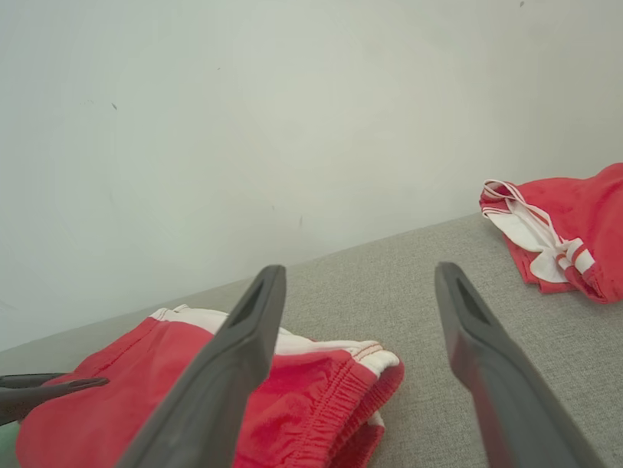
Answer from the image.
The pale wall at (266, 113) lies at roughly 58.5 centimetres from the camera.
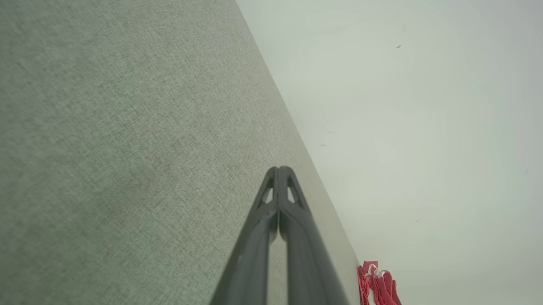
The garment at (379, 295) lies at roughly 53.2 centimetres from the camera.
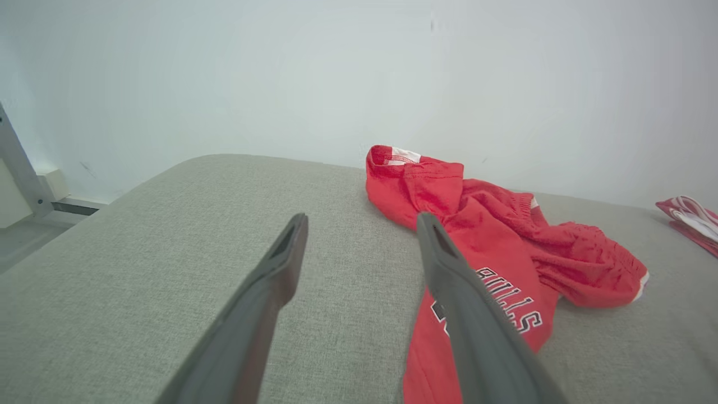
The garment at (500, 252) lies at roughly 24.1 centimetres from the camera.
